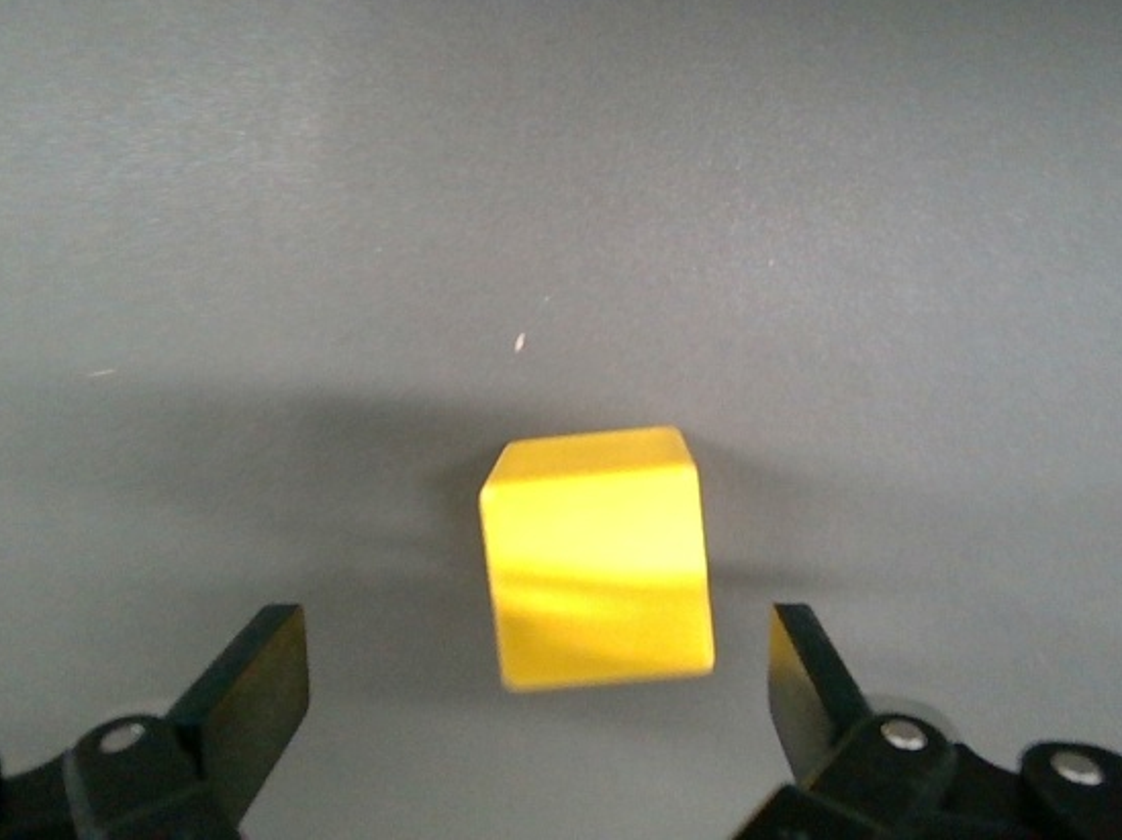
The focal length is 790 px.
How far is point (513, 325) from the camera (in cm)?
22.5
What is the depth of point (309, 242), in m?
0.225
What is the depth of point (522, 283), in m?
0.225
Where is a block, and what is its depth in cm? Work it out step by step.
Pixel: (593, 556)
Edges: (488, 569), (706, 548)
Apparent size = sqrt((706 - 488)^2 + (569 - 548)^2) = 219 px
Actual size ≈ 4.9 cm
Depth = focal length * actual size / apparent size = 790 * 4.9 / 219 = 17.7 cm
